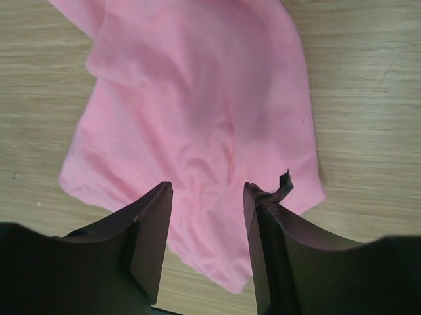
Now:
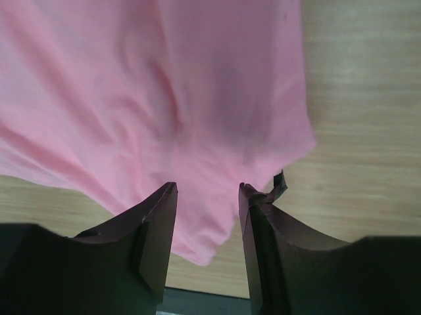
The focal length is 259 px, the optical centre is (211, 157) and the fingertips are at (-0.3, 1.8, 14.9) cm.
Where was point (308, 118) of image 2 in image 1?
[319, 179]
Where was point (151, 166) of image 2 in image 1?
[207, 205]
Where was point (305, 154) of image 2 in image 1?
[320, 204]
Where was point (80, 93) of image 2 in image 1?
[168, 157]
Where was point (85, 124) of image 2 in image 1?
[167, 177]
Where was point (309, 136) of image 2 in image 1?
[320, 191]
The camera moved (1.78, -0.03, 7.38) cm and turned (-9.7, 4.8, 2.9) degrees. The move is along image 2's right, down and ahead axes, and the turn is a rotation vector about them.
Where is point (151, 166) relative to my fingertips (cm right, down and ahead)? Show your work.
In image 1: (207, 205)
Lens distortion: small
Corrected for the turn = (207, 205) rotated by (9.7, -4.8, -2.9) degrees = (187, 161)
Disparity in x = 187 − 151 = 36 px
Pixels from centre = 187 − 211 = -24 px
Depth = (focal length × move right − pixels from centre × move ahead) ÷ disparity = (259 × 1.78 − (-24) × 7.38) ÷ 36 = (461.02 − (-177.12)) ÷ 36 = 638.14 ÷ 36 = 17.7 cm
Right of the camera = (x − centre x) × depth ÷ focal length = (151 − 211) × 17.7 ÷ 259 = -4.1 cm
Down from the camera = (y − centre y) × depth ÷ focal length = (166 − 157) × 17.7 ÷ 259 = 0.6 cm
From the fingertips = (right, down, depth) − fingertips = (-4.1, 0.6, 17.7) − (-0.3, 1.8, 14.9) = (-3.8, -1.2, 2.8) cm
Between the fingers? no
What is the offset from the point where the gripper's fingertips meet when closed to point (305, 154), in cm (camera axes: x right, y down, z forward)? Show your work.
In image 1: (320, 204)
Lens distortion: small
Corrected for the turn = (320, 204) rotated by (9.7, -4.8, -2.9) degrees = (295, 154)
Disparity in x = 295 − 305 = -10 px
Pixels from centre = 295 − 211 = 84 px
Depth = (focal length × move right − pixels from centre × move ahead) ÷ disparity = (259 × 1.78 − 84 × 7.38) ÷ (-10) = (461.02 − 619.92) ÷ (-10) = -158.9 ÷ (-10) = 15.9 cm
Right of the camera = (x − centre x) × depth ÷ focal length = (305 − 211) × 15.9 ÷ 259 = 5.8 cm
Down from the camera = (y − centre y) × depth ÷ focal length = (154 − 157) × 15.9 ÷ 259 = -0.2 cm
From the fingertips = (right, down, depth) − fingertips = (5.8, -0.2, 15.9) − (-0.3, 1.8, 14.9) = (6.1, -2.0, 1.0) cm
Between the fingers? no
